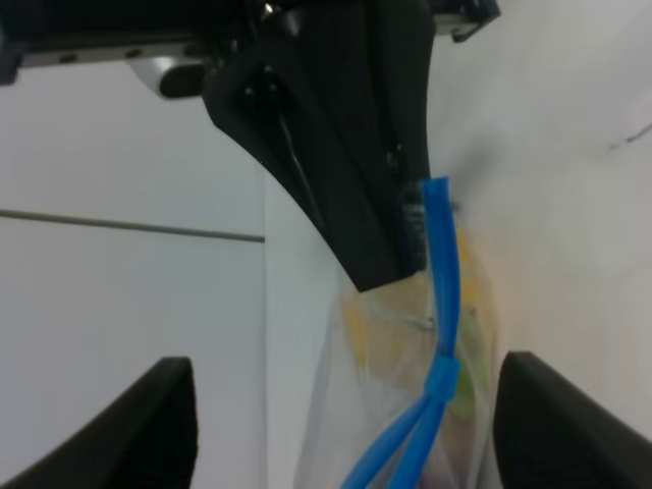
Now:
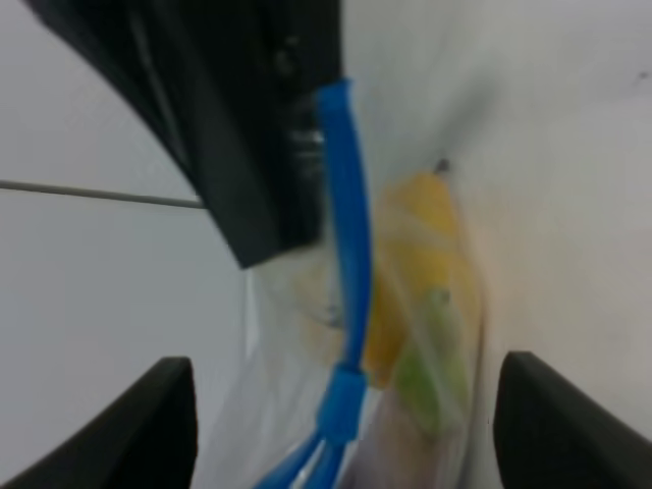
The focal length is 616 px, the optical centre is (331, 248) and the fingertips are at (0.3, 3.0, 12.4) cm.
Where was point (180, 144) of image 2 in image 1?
[315, 210]
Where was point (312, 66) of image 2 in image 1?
[413, 164]
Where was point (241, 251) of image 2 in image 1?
[359, 282]
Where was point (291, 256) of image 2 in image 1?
[399, 285]
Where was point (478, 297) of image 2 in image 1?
[495, 311]
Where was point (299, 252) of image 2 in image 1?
[404, 283]
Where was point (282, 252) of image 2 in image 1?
[394, 283]
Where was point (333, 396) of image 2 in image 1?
[437, 372]
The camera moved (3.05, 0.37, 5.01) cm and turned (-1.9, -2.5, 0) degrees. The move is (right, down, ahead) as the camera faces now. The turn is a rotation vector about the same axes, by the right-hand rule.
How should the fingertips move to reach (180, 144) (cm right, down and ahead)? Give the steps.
Same point in image 1: (315, 210)
Lens distortion: small
Corrected for the turn = (315, 210) rotated by (1.9, 2.5, 0) degrees = (342, 189)
Parallax in x = 342 - 180 = 162 px
Pixels from centre = 342 - 331 = 11 px
Depth = (focal length * move right - pixels from centre * move ahead) / parallax = (616 * 3.05 - 11 * 5.01) / 162 = (1878.8 - 55.11) / 162 = 1823.69 / 162 = 11.3 cm
Right of the camera = (x - centre x) * depth / focal length = (180 - 331) * 11.3 / 616 = -2.8 cm
Down from the camera = (y - centre y) * depth / focal length = (144 - 248) * 11.3 / 616 = -1.9 cm
Offset = (right, down, depth) - fingertips = (-2.8, -1.9, 11.3) - (0.3, 3.0, 12.4) = (-3.1, -4.9, -1.1) cm
Between the fingers? no
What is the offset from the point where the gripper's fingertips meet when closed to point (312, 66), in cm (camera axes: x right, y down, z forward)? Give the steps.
Same point in image 1: (413, 164)
Lens distortion: small
Corrected for the turn = (413, 164) rotated by (1.9, 2.5, 0) degrees = (441, 142)
Parallax in x = 441 - 312 = 129 px
Pixels from centre = 441 - 331 = 110 px
Depth = (focal length * move right - pixels from centre * move ahead) / parallax = (616 * 3.05 - 110 * 5.01) / 129 = (1878.8 - 551.1) / 129 = 1327.7 / 129 = 10.3 cm
Right of the camera = (x - centre x) * depth / focal length = (312 - 331) * 10.3 / 616 = -0.3 cm
Down from the camera = (y - centre y) * depth / focal length = (66 - 248) * 10.3 / 616 = -3.0 cm
Offset = (right, down, depth) - fingertips = (-0.3, -3.0, 10.3) - (0.3, 3.0, 12.4) = (-0.6, -6.0, -2.1) cm
Between the fingers? no
